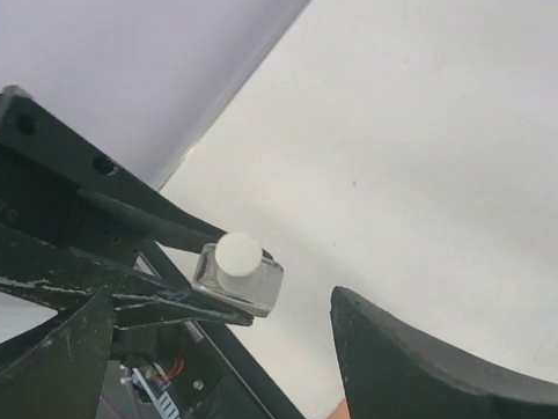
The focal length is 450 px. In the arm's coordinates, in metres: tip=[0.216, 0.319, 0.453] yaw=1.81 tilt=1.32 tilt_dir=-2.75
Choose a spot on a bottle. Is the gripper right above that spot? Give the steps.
Bottle: pixel (239, 276)
Where the gripper would land: (430, 390)
Gap right in the picture ≈ -0.002 m
Gap up in the picture ≈ 0.012 m
Picture right, in the arm's axes = (cos(yaw), sin(yaw)) = (cos(1.81), sin(1.81)) = (-0.237, 0.972)
Picture up, in the arm's axes = (-sin(yaw), cos(yaw)) = (-0.972, -0.237)
Move = gap right * picture right + gap up * picture up = -0.002 * (-0.237, 0.972) + 0.012 * (-0.972, -0.237) = (-0.011, -0.005) m
Target = tip + move = (0.216, 0.319) + (-0.011, -0.005) = (0.205, 0.314) m
Length of the move = sqrt((-0.011)^2 + (-0.005)^2) = 0.012 m
Lined up (within 0.02 m)? 0.012 < 0.02, so yes
